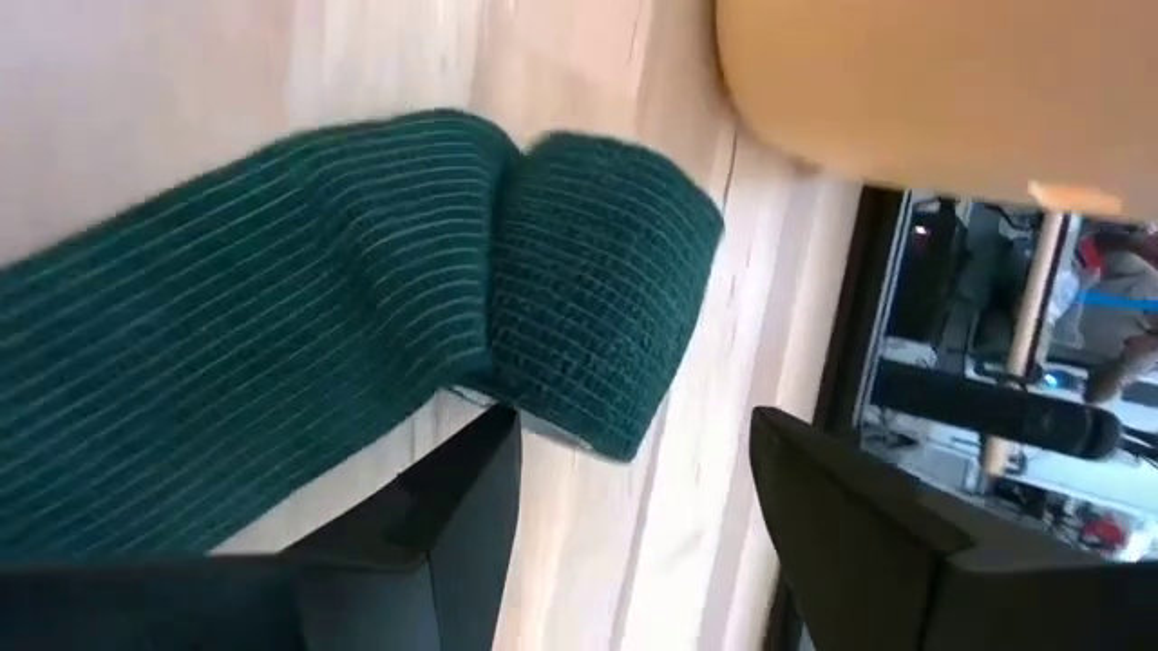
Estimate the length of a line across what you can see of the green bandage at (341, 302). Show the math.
Physical span: about 5.7 cm
Opposite edges: (305, 134), (371, 440)
Span in pixels = sqrt((371 - 305)^2 + (440 - 134)^2) = 313 px
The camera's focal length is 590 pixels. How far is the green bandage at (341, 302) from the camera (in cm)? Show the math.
Distance from the camera = focal length * physical span / span in pixels = 590 * 5.7 / 313 = 10.7 cm
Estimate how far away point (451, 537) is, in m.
0.065
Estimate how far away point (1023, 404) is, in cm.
127.3
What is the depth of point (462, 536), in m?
0.069
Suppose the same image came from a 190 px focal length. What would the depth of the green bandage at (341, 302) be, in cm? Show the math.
Distance from the camera = focal length * physical span / span in pixels = 190 * 5.7 / 313 = 3.5 cm
